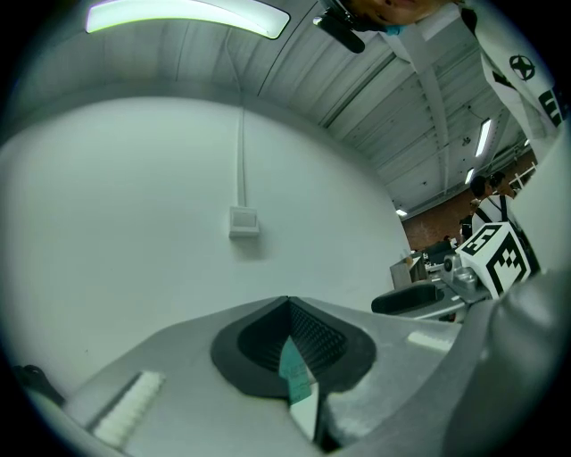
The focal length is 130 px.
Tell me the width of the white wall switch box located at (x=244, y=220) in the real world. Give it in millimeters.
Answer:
I'd estimate 80mm.
